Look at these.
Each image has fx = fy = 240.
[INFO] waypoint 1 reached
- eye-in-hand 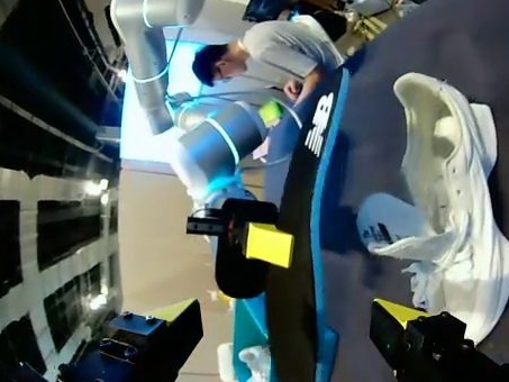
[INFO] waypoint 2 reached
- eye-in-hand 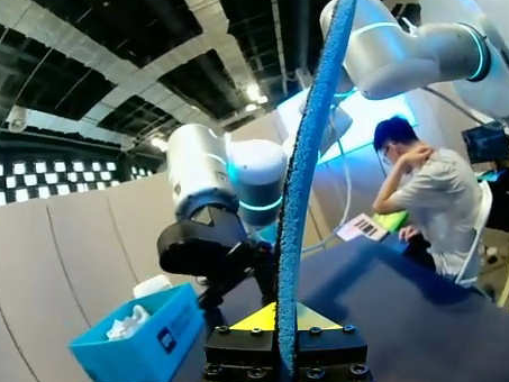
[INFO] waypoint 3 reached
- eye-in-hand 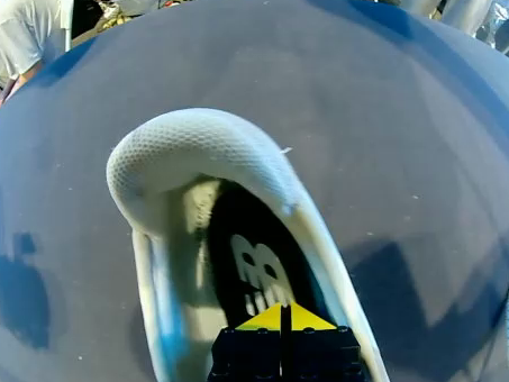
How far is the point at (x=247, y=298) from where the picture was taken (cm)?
Approximately 12.2 cm
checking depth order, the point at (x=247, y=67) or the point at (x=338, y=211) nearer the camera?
The point at (x=338, y=211)
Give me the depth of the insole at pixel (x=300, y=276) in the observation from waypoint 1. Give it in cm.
Approximately 12.5 cm
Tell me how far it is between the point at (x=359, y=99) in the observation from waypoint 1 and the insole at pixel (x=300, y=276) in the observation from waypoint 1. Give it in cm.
Approximately 44.9 cm
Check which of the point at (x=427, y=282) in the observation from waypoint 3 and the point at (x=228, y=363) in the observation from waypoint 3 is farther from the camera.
The point at (x=427, y=282) in the observation from waypoint 3
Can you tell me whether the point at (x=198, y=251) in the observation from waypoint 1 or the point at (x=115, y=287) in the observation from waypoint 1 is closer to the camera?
The point at (x=198, y=251) in the observation from waypoint 1
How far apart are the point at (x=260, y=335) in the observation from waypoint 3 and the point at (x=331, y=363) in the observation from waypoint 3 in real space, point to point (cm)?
Approximately 2.7 cm
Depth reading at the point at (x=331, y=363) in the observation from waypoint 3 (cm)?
Approximately 5.7 cm
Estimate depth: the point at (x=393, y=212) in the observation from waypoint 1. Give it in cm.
Approximately 16.7 cm
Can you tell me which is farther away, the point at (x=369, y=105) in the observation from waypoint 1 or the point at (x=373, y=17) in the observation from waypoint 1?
The point at (x=373, y=17) in the observation from waypoint 1
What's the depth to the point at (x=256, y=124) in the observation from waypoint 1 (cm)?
Approximately 39.5 cm
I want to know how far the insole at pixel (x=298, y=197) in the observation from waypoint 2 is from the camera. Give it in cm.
Approximately 7.5 cm
